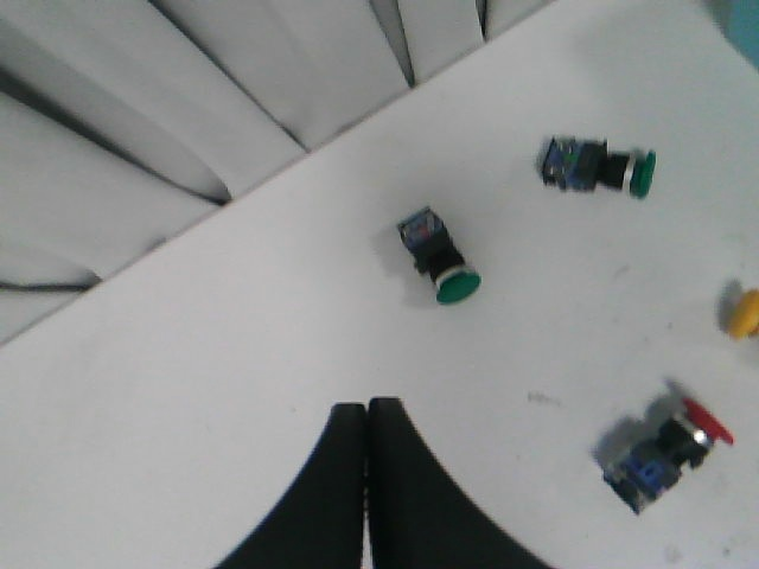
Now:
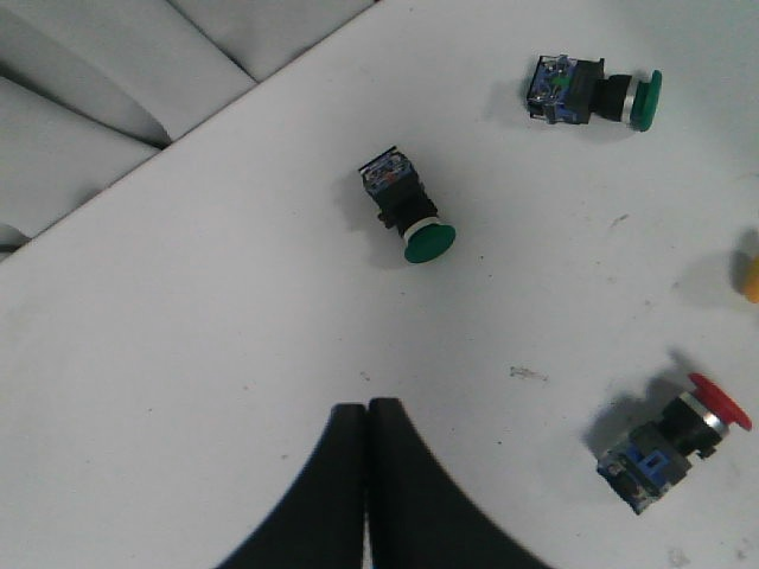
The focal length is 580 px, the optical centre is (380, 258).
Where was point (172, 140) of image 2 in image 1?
[232, 198]
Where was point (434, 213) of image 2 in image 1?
[462, 263]
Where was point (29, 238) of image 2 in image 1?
[101, 279]
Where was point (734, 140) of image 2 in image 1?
[713, 206]
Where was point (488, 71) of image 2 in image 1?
[506, 145]
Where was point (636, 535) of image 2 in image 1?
[636, 534]
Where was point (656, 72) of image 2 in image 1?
[651, 153]
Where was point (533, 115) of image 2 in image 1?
[547, 183]
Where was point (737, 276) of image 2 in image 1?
[722, 319]
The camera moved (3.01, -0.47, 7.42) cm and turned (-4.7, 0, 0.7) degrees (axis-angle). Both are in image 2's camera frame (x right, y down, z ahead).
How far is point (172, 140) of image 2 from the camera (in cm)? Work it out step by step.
Match in image 1: (232, 198)
Lens distortion: small
With the camera's turn undone = (232, 198) rotated by (4.7, 0, -0.7) degrees = (229, 151)
Disparity in x = 229 - 172 = 57 px
Pixels from centre = 229 - 380 = -151 px
Depth = (focal length * move right - pixels from centre * move ahead) / disparity = (580 * 3.01 - (-151) * 7.42) / 57 = (1745.8 - (-1120.42)) / 57 = 2866.22 / 57 = 50.3 cm
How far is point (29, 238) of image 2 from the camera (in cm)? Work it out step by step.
Match in image 1: (101, 279)
Lens distortion: small
With the camera's turn undone = (101, 279) rotated by (4.7, 0, -0.7) degrees = (101, 235)
Disparity in x = 101 - 29 = 72 px
Pixels from centre = 101 - 380 = -279 px
Depth = (focal length * move right - pixels from centre * move ahead) / disparity = (580 * 3.01 - (-279) * 7.42) / 72 = (1745.8 - (-2070.18)) / 72 = 3815.98 / 72 = 53.0 cm
